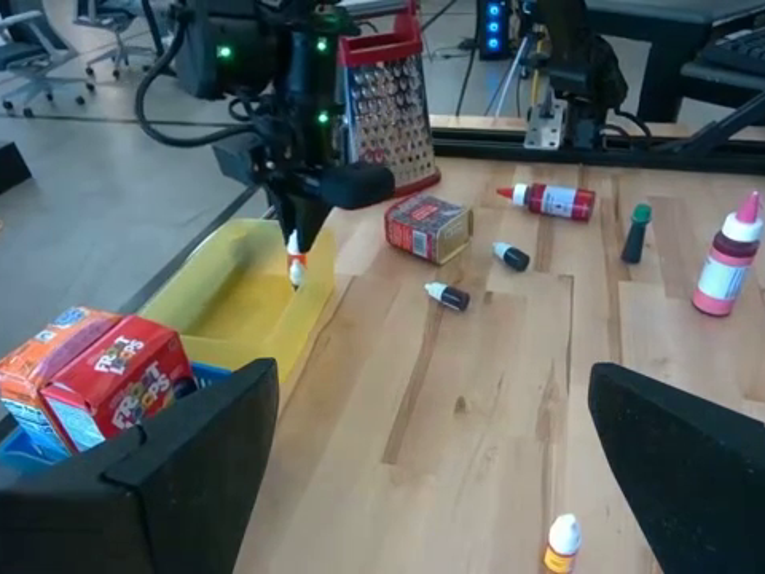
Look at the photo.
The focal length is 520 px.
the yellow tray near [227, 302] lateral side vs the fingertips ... left
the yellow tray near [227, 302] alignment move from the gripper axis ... 16.4 centimetres left, 11.9 centimetres down
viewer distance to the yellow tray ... 48.8 centimetres
